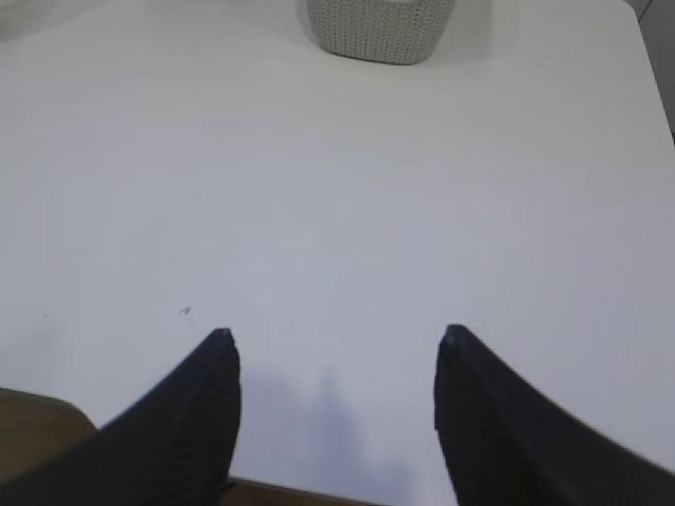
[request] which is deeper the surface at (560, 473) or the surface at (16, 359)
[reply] The surface at (16, 359).
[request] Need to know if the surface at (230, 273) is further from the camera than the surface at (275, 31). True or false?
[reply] False.
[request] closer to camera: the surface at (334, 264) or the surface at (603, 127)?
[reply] The surface at (334, 264).
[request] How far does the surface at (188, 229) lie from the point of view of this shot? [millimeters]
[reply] 398 mm.
